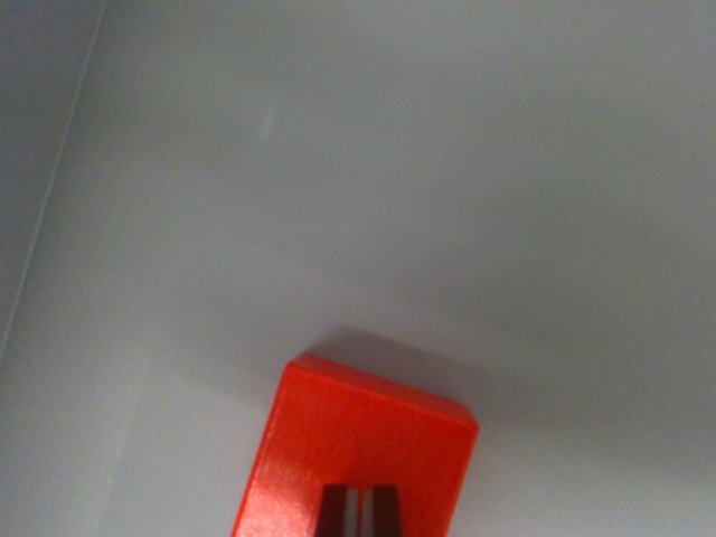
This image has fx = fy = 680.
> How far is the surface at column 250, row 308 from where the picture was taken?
Estimated at 168 millimetres.
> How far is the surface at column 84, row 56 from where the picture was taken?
Estimated at 167 millimetres.
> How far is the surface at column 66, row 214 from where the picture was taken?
Estimated at 169 millimetres.
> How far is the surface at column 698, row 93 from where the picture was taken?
Estimated at 161 millimetres.
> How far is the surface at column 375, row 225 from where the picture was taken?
Estimated at 166 millimetres.
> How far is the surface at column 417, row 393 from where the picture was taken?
Estimated at 161 millimetres.
